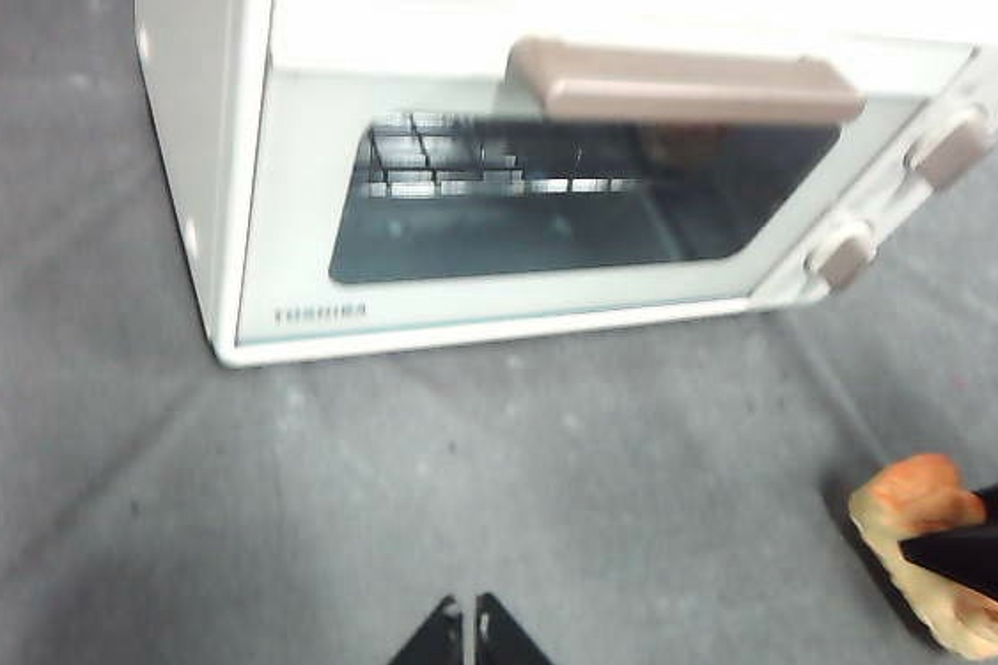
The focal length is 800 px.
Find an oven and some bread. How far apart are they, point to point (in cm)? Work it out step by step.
Oven: pixel (296, 213), depth ≈ 28.3 cm
Bread: pixel (910, 495), depth ≈ 40.4 cm
Difference in the image plane ≈ 30.1 cm
Depth difference = 40.4 - 28.3 = 12.1 cm
Straight-line distance = √(difference in the image plane² + depth difference²) = √(30.1² + 12.1²) = 32.4 cm
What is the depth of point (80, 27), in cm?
46.3
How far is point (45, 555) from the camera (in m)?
0.310
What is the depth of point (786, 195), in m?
0.400
